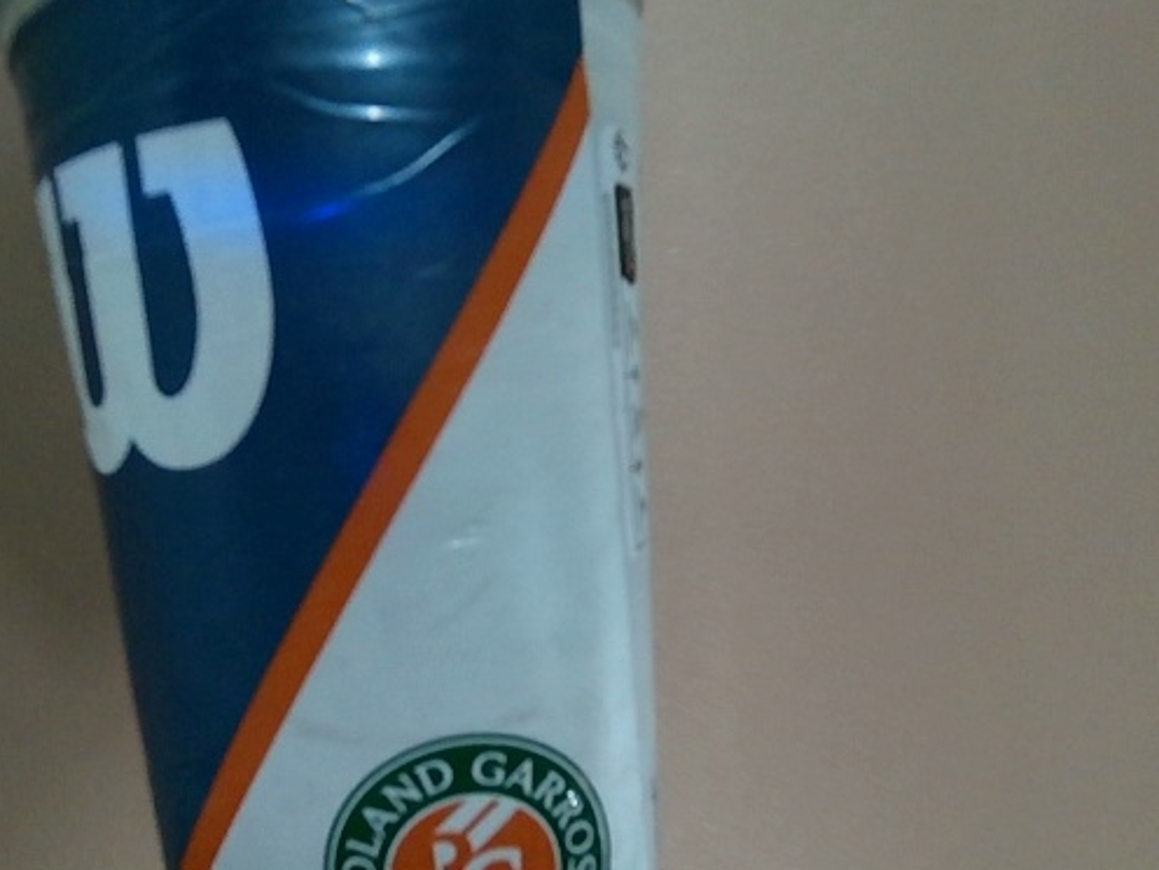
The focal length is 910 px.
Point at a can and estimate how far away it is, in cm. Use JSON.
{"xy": [335, 209], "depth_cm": 7.8}
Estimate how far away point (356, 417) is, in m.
0.082
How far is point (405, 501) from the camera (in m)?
0.083
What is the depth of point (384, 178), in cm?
7.8
